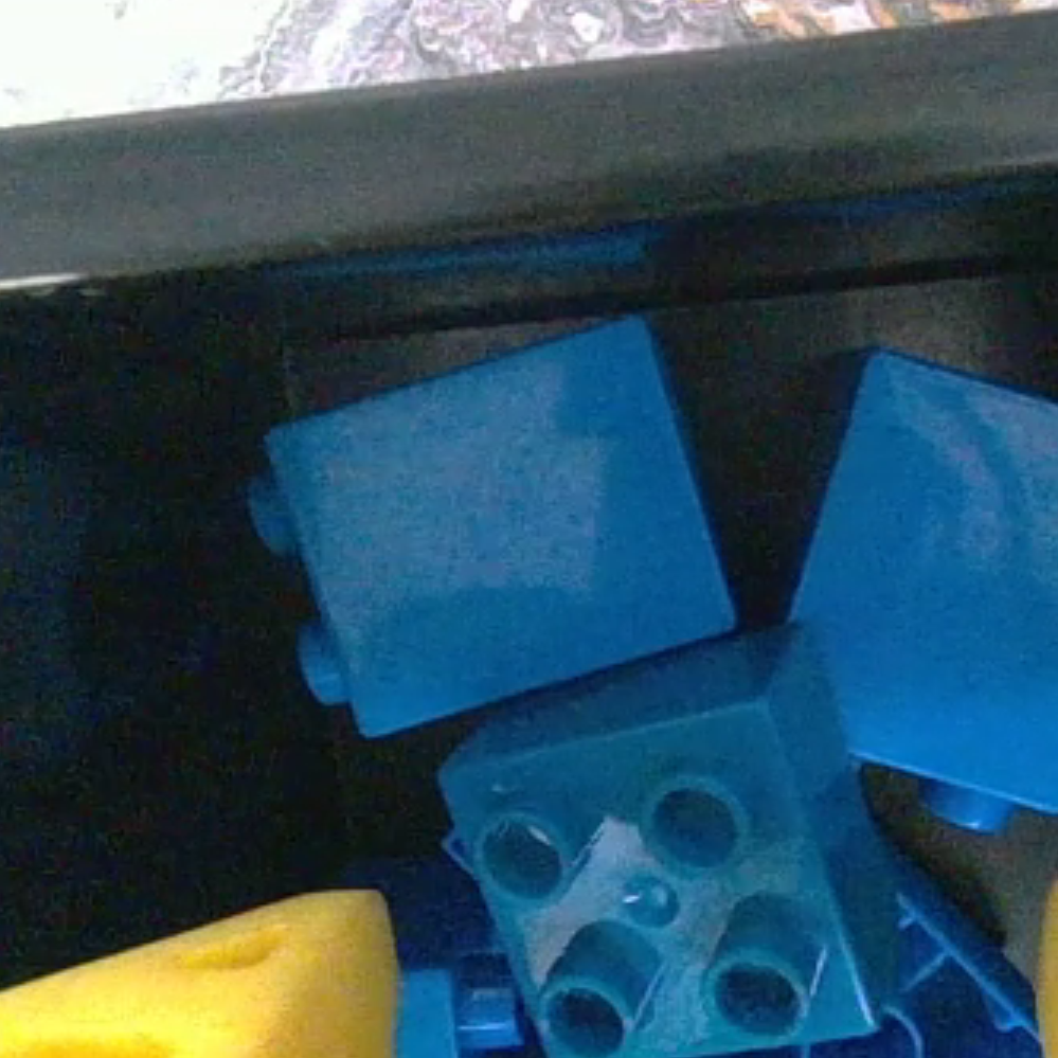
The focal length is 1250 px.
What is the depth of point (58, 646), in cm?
9.3
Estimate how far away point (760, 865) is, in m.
0.105
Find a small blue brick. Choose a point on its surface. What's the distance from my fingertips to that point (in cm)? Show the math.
Where the fingertips would meet: at (709, 957), depth ~ 9.3 cm
Small blue brick: at (659, 818), depth ~ 10.4 cm
Ahead = object depth - fingertip depth = 10.4 - 9.3 = 1.1 cm
Right of the fingertips ~ -0.4 cm
Down from the fingertips ~ -0.7 cm
Straight-line distance = sqrt(ahead**2 + right**2 + down**2) = sqrt(1.1**2 + (-0.4)**2 + (-0.7)**2) = 1.4 cm
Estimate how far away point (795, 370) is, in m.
0.147
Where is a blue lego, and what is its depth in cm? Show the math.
Pixel: (497, 532)
Edge pixels: (313, 584), (690, 471)
Span in pixels = sqrt((690 - 313)**2 + (584 - 471)**2) = 394 px
True span ~ 3.8 cm
Depth = focal length * true span / span in pixels = 1250 * 3.8 / 394 = 12.1 cm
